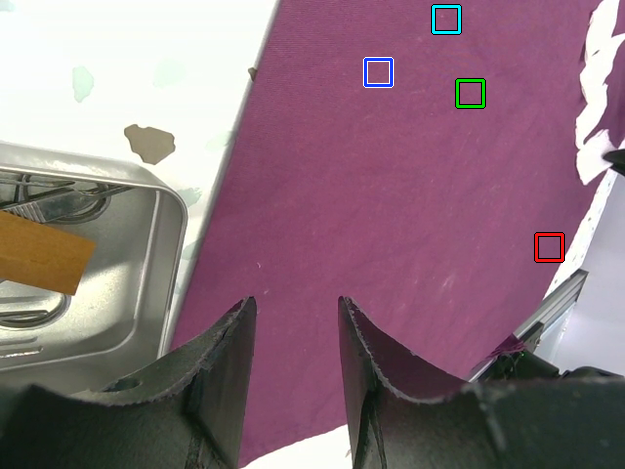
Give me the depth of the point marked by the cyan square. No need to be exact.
Approx. 23 centimeters.
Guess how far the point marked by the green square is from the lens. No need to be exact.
Approx. 27 centimeters.
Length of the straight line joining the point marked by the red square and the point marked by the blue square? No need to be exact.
Approx. 45 centimeters.
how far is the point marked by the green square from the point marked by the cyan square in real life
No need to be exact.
Approx. 6 centimeters.
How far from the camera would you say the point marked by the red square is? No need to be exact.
Approx. 53 centimeters.
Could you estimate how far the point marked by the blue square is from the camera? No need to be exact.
Approx. 21 centimeters.
